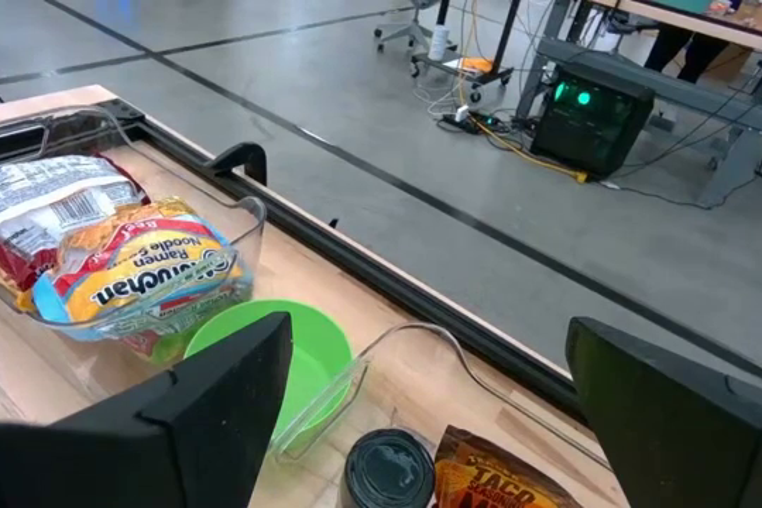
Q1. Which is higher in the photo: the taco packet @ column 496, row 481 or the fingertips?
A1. the fingertips

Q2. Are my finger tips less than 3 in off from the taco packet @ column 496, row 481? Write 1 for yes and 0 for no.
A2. 0

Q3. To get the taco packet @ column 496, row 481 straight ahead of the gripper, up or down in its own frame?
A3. down

